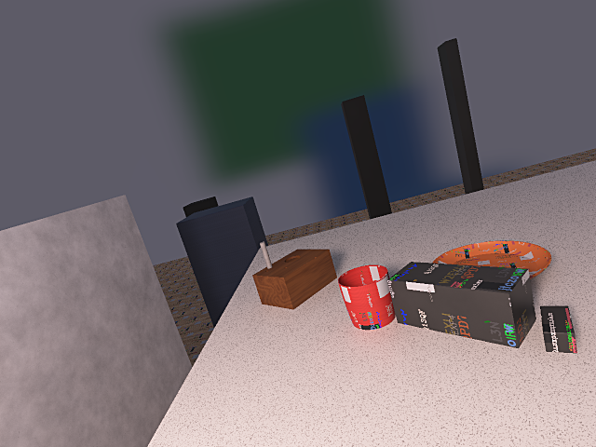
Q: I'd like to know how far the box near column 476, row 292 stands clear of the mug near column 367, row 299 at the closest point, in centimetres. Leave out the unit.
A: 0.5
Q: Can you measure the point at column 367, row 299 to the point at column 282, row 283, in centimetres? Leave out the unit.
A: 18.5
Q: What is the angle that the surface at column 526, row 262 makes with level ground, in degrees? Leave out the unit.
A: 2
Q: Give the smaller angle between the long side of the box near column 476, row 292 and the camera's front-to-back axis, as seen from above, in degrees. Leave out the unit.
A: 39
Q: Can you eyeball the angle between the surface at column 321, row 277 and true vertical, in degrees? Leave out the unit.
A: 0
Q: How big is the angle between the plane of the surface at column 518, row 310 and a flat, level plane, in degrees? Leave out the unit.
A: 90
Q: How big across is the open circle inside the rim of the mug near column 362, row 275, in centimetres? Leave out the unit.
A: 6.9
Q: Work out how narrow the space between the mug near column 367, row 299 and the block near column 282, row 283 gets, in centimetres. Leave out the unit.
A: 10.8
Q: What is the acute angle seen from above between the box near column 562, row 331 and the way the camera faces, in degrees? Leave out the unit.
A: 34
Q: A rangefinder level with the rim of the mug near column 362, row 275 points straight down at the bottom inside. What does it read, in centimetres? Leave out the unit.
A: 6.2
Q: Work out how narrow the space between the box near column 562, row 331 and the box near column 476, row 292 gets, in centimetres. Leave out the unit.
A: 0.7
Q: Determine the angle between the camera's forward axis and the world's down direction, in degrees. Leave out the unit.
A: 78
